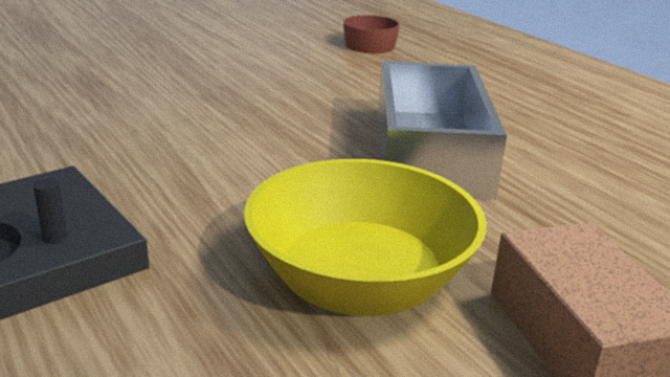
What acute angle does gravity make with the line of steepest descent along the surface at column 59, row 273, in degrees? 1
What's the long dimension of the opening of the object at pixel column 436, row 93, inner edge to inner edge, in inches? 4.3
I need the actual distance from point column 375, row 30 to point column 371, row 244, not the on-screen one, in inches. 12.5
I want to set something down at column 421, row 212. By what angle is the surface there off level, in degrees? 60
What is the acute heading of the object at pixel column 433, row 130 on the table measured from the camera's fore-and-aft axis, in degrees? 0
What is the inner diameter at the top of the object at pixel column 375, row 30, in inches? 1.9
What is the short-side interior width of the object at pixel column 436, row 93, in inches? 2.1
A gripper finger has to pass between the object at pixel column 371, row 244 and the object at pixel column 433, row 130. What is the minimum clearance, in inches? 0.7
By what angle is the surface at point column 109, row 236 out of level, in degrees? 0
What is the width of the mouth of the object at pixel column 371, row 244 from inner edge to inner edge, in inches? 4.1
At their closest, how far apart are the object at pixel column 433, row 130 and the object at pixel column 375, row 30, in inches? 5.5
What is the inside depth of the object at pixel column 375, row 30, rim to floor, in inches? 0.7
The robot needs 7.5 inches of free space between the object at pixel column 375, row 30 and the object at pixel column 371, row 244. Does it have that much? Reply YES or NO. YES.
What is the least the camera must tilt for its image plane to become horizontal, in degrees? 62
